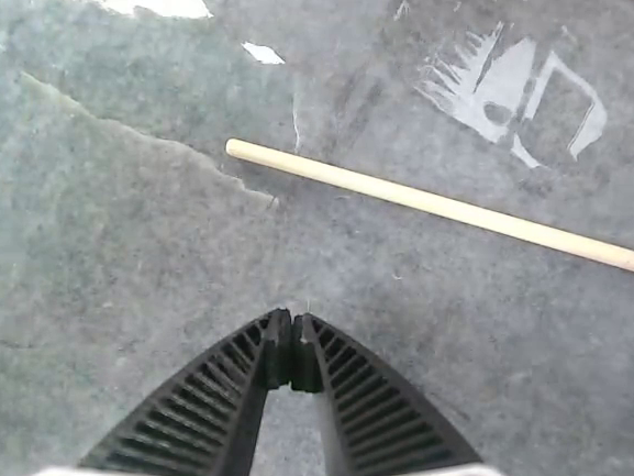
<question>How much further from the camera does the surface at 98,324 appear to be than the surface at 364,410? Measure in inches. Use a full sentence.</question>
<answer>Compared with the surface at 364,410, the surface at 98,324 is farther from the lens by 2.8 inches.</answer>
<question>Give the 3D distance separating the loose chopstick at 441,208 and the surface at 598,173. Measure in inches. Use a full sentence.</question>
<answer>Between the loose chopstick at 441,208 and the surface at 598,173, the distance is 1.9 inches.</answer>
<question>Let me know the depth of the surface at 416,123. Measure in inches. Use a full sentence.</question>
<answer>In camera coordinates, the surface at 416,123 has a depth of 6.4 inches.</answer>
<question>Could you estimate how far the loose chopstick at 441,208 is from the camera? Measure in inches. Use a full sentence.</question>
<answer>The distance between the lens and the loose chopstick at 441,208 is 6.2 inches.</answer>
